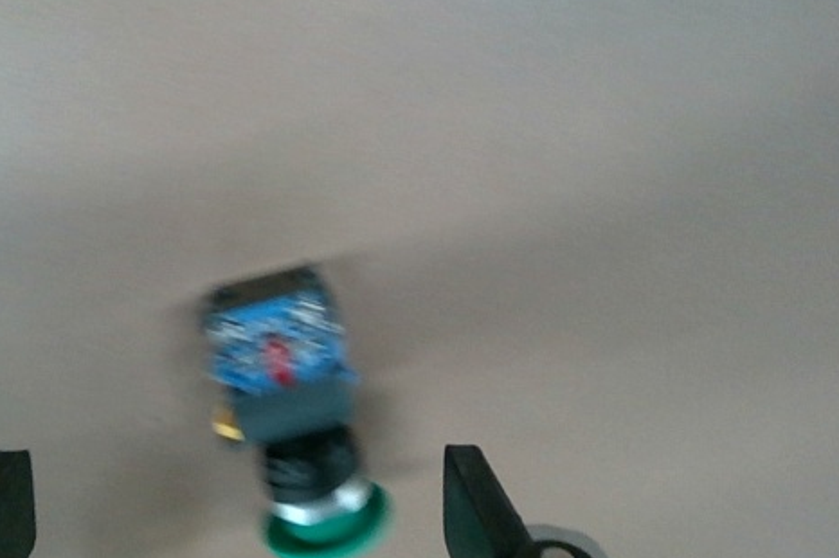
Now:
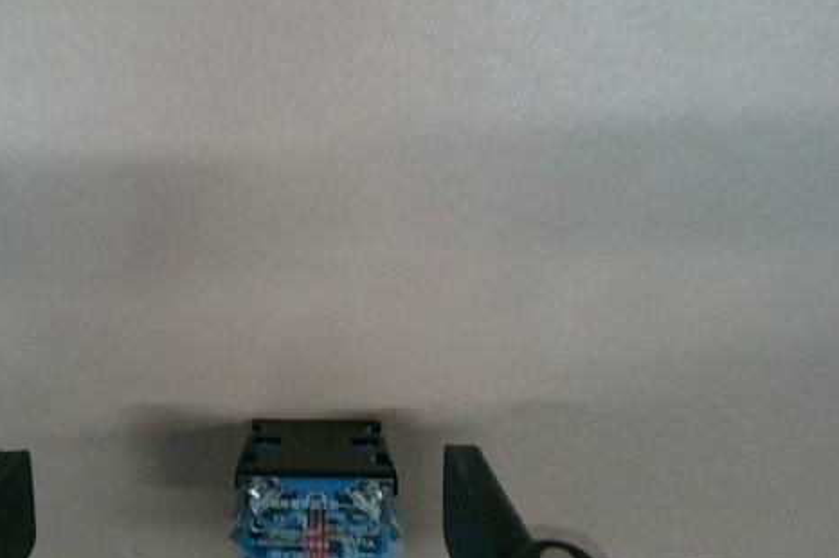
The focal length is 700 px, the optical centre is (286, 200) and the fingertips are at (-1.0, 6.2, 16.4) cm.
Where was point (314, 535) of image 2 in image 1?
[277, 353]
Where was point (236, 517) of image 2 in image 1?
[214, 357]
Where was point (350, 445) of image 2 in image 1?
[292, 280]
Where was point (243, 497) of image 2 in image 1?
[214, 339]
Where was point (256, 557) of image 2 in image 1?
[239, 382]
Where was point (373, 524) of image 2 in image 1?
[322, 332]
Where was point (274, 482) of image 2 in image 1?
[233, 320]
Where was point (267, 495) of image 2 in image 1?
[231, 332]
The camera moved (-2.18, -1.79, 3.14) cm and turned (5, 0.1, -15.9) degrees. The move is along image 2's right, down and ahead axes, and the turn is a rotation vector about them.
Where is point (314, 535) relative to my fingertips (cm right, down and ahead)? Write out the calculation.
In image 1: (277, 353)
Lens distortion: small
Corrected for the turn = (277, 353) rotated by (-5, -0.1, 15.9) degrees = (224, 409)
Shift in y = 409 - 535 = -126 px
Pixels from centre = 409 - 200 = 209 px
Depth = (focal length * move down - pixels from centre * move ahead) / shift = (700 * (-1.79) - 209 * 3.14) / (-126) = (-1253 - 656.26) / (-126) = -1909.26 / (-126) = 15.2 cm
Right of the camera = (x - centre x) * depth / focal length = (314 - 286) * 15.2 / 700 = 0.6 cm
Down from the camera = (y - centre y) * depth / focal length = (535 - 200) * 15.2 / 700 = 7.3 cm
Offset = (right, down, depth) - fingertips = (0.6, 7.3, 15.2) - (-1.0, 6.2, 16.4) = (1.6, 1.1, -1.2) cm
Between the fingers? maybe
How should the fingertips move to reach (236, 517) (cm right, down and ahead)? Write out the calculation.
In image 1: (214, 357)
Lens distortion: small
Corrected for the turn = (214, 357) rotated by (-5, -0.1, 15.9) degrees = (161, 395)
Shift in y = 395 - 517 = -122 px
Pixels from centre = 395 - 200 = 195 px
Depth = (focal length * move down - pixels from centre * move ahead) / shift = (700 * (-1.79) - 195 * 3.14) / (-122) = (-1253 - 612.3) / (-122) = -1865.3 / (-122) = 15.3 cm
Right of the camera = (x - centre x) * depth / focal length = (236 - 286) * 15.3 / 700 = -1.1 cm
Down from the camera = (y - centre y) * depth / focal length = (517 - 200) * 15.3 / 700 = 6.9 cm
Offset = (right, down, depth) - fingertips = (-1.1, 6.9, 15.3) - (-1.0, 6.2, 16.4) = (-0.1, 0.7, -1.1) cm
Between the fingers? yes
